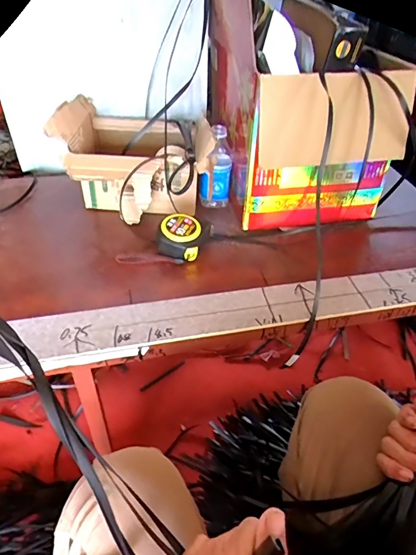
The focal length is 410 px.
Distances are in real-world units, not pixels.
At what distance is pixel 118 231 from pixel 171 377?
0.44 meters

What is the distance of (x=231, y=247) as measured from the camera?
77.1 cm

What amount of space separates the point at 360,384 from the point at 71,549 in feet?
1.26

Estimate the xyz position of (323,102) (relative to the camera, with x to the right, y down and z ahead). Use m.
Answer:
(0.178, -0.271, 0.627)

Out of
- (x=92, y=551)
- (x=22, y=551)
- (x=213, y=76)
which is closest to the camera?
(x=92, y=551)

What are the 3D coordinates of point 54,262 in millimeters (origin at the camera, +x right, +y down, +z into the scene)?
(-271, -26, 716)

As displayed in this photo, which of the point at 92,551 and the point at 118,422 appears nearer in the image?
the point at 92,551

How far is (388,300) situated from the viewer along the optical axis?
67.0 cm

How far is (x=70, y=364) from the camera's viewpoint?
1.838 ft

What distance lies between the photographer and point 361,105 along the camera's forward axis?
2.225ft

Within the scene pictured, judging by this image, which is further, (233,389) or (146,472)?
(233,389)

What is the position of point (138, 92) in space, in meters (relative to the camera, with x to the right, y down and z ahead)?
(-0.151, -0.403, 0.887)

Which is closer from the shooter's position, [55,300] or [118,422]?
[55,300]

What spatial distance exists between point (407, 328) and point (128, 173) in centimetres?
91.2

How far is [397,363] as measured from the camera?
3.849 feet

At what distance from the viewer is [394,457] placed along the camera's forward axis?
0.44 meters

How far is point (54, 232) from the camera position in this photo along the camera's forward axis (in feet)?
2.57

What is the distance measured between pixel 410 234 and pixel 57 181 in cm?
76.0

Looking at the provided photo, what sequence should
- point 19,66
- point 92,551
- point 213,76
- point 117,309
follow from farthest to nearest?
point 213,76
point 19,66
point 117,309
point 92,551

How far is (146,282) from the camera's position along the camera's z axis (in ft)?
2.25

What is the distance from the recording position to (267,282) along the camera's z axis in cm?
70.6

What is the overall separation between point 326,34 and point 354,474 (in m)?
0.66

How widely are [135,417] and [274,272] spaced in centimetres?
53.7
